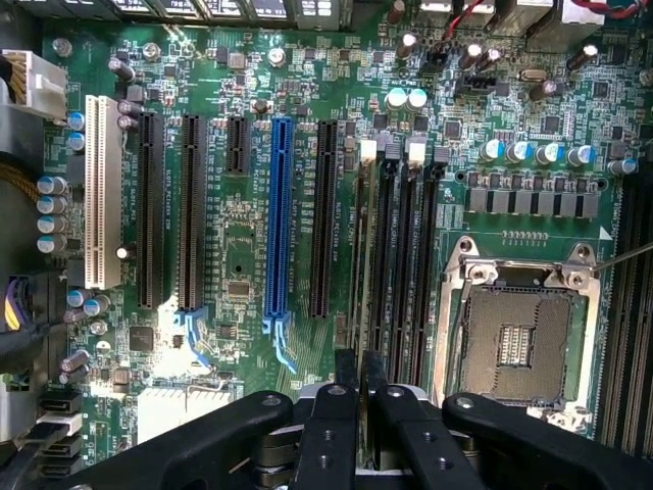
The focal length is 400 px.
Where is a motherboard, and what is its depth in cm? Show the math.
Location: (287, 198)
Opposite edges: (40, 243), (617, 226)
Size in the image = √((617 - 40)² + (243 - 226)²) = 577 px
True size ≈ 27.3 cm
Distance from the camera = focal length · true size / size in the image = 400 · 27.3 / 577 = 18.9 cm
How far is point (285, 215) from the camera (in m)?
0.184
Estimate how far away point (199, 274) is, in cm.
19.1
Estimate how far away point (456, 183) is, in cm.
19.0
